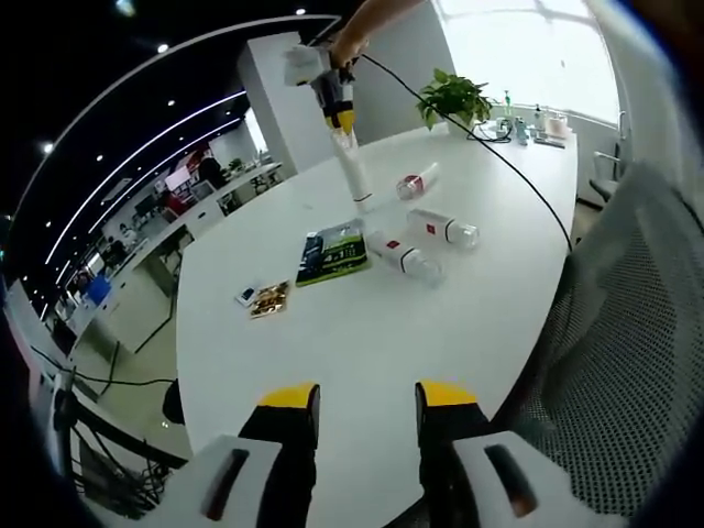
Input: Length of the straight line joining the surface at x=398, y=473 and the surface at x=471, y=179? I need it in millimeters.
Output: Roughly 567 mm
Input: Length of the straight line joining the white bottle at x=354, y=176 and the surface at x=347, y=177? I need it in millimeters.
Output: Roughly 17 mm
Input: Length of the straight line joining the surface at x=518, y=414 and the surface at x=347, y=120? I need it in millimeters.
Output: Roughly 471 mm
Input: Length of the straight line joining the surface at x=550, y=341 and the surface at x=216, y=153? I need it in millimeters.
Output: Roughly 6376 mm
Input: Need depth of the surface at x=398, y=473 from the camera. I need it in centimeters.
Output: Roughly 13.1 cm
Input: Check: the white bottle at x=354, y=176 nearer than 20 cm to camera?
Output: No
